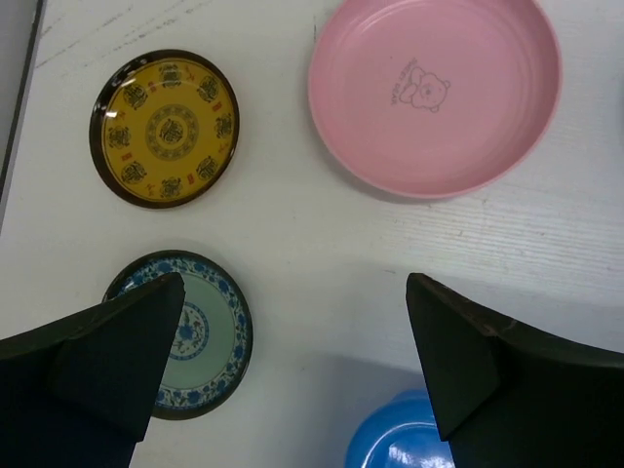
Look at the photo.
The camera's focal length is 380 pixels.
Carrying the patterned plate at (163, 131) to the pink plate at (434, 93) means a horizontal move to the right in the frame.
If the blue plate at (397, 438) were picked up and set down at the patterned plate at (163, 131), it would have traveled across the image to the left.
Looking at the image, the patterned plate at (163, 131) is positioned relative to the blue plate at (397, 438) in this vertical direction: up.
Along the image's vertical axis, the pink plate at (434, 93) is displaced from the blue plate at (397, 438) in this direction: up.
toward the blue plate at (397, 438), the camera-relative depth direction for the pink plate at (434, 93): closer
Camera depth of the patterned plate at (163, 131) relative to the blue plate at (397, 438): farther.
